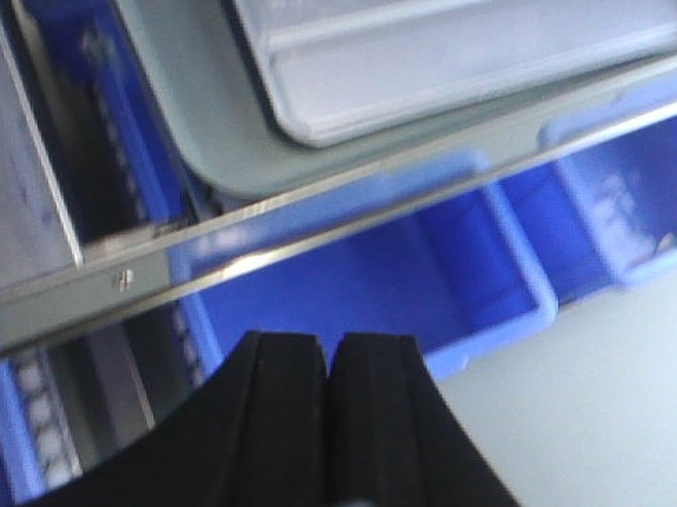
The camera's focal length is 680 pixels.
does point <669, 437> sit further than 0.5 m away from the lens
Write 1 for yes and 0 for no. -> 1
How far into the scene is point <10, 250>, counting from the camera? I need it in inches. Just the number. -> 9
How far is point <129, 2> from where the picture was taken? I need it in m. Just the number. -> 0.27
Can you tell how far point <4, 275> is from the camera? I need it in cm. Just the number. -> 23
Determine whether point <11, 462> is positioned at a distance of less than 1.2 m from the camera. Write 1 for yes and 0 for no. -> 1
